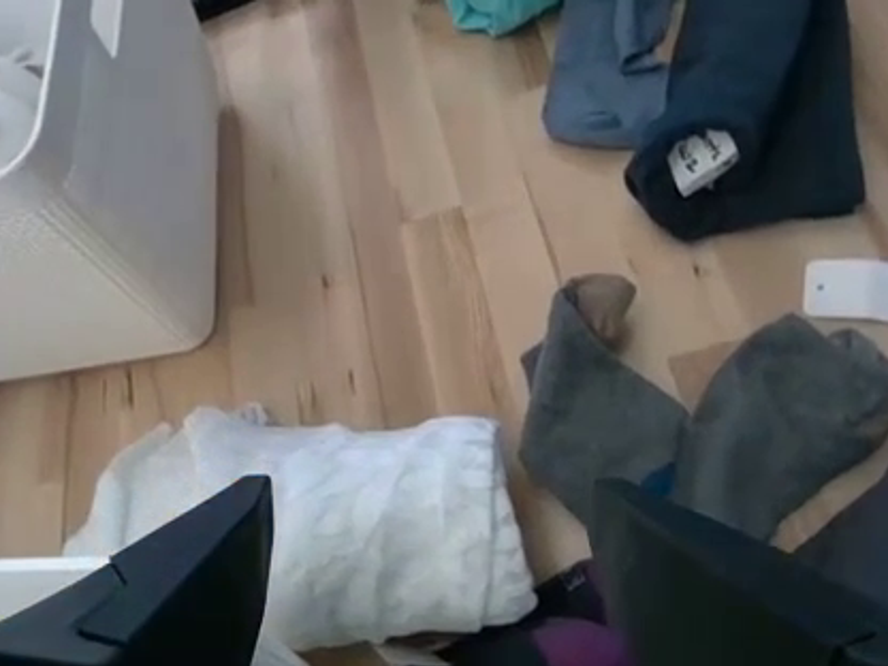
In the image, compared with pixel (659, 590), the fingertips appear higher.
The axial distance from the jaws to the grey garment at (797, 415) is 21 cm.
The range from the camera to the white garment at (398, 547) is 31 cm.
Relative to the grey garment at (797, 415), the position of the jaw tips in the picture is lower.
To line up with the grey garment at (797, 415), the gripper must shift right.
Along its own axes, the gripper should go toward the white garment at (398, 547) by 0 cm to the left and 11 cm down.
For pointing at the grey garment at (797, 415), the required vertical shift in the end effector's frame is down.
